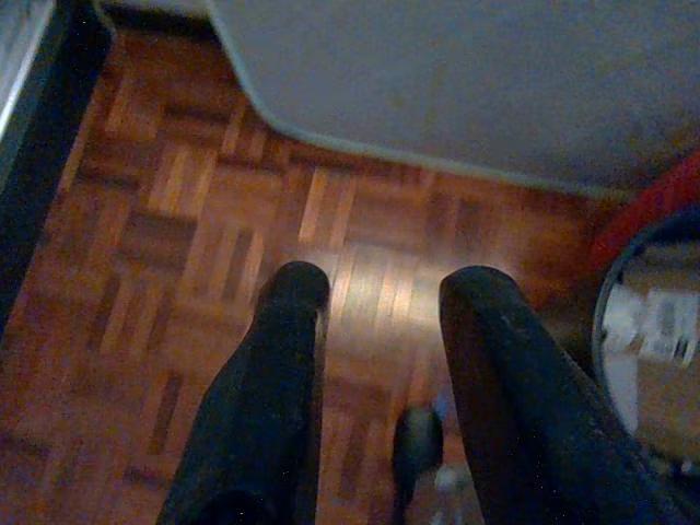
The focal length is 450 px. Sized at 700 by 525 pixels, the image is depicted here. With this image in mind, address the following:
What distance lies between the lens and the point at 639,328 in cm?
51.5

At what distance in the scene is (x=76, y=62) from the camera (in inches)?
28.70

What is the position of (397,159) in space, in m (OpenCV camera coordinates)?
(0.072, -0.163, 0.711)

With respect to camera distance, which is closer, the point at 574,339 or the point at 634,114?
the point at 574,339

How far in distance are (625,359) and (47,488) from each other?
0.802 meters

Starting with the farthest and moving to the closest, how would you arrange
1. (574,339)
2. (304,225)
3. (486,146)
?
(304,225) > (486,146) > (574,339)

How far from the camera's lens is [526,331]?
0.237 feet

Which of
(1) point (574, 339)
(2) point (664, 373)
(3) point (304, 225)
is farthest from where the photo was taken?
(3) point (304, 225)

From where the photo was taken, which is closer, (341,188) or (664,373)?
(664,373)

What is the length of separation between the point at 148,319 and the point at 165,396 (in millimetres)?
121

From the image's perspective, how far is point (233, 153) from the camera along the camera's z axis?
0.734 m

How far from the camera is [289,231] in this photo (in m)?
0.704

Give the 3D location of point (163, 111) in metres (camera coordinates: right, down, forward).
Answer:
(-0.324, -0.257, 0.758)

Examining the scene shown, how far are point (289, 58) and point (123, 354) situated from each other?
0.500 m

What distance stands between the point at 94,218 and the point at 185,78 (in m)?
0.284

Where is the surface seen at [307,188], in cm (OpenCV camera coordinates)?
(-7.2, -11.6, 71.4)

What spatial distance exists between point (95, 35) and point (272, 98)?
0.383 meters

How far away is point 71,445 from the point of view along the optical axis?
2.156 feet

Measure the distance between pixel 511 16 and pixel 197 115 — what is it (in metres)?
0.539

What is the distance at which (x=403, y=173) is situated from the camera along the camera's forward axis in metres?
0.710

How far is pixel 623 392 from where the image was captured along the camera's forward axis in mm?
461

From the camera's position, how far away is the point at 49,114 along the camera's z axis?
705mm
